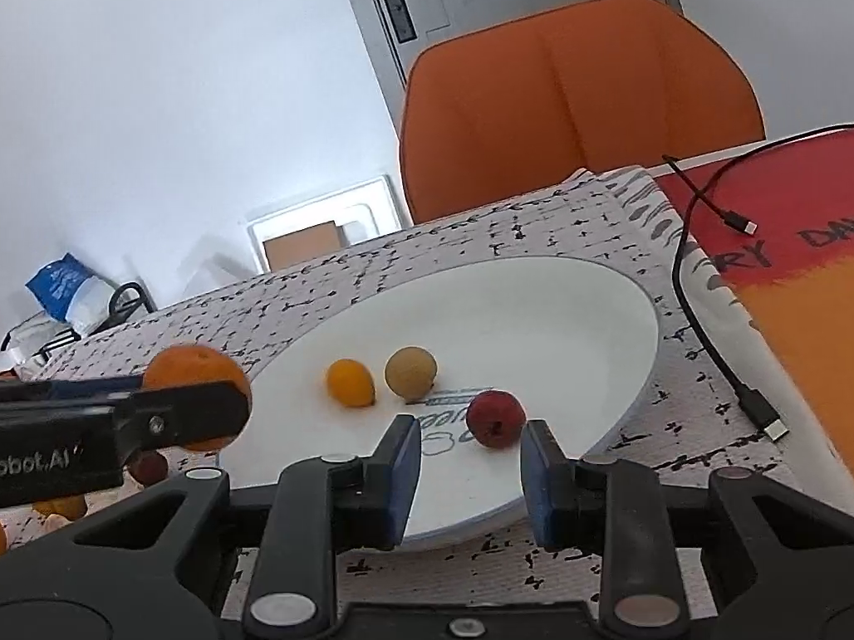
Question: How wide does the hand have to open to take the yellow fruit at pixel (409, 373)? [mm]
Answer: 25 mm

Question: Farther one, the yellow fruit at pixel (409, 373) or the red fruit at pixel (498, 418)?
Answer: the yellow fruit

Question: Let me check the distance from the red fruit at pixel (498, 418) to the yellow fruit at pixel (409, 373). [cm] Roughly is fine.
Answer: 7 cm

